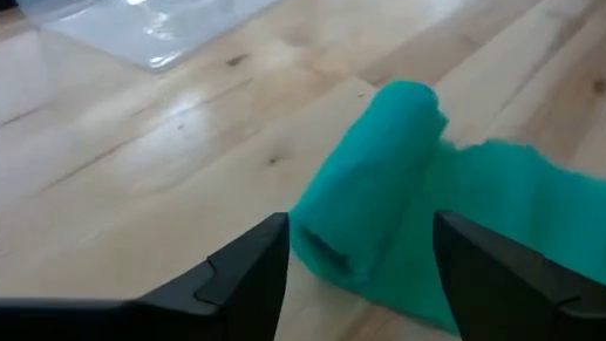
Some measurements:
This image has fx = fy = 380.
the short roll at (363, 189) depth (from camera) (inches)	5.7
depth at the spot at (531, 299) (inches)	2.4
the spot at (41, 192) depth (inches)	7.0
